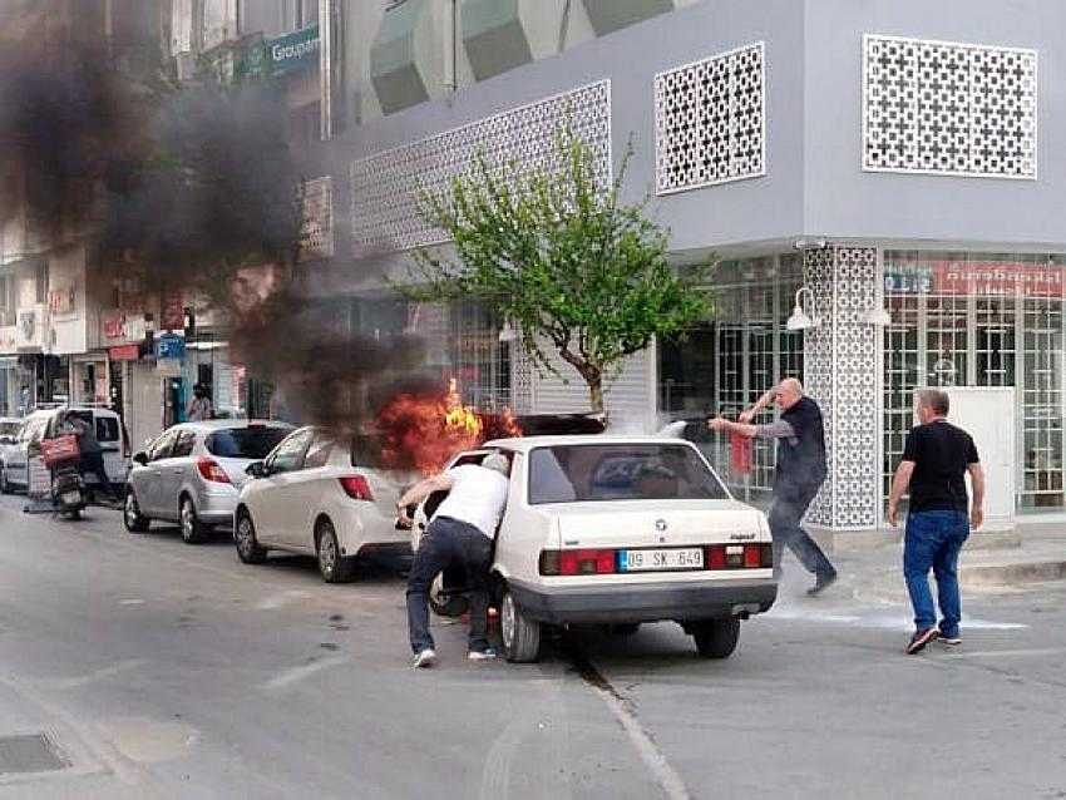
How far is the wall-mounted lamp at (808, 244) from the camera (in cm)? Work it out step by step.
Edges: (792, 245), (828, 243)
Actual size ~ 39.2 cm
Size in pixels = sqrt((828 - 792)**2 + (245 - 243)**2) = 36 px
Focal length ~ 1380 px
Depth = focal length * actual size / size in pixels = 1380 * 39.2 / 36 = 1502.7 cm
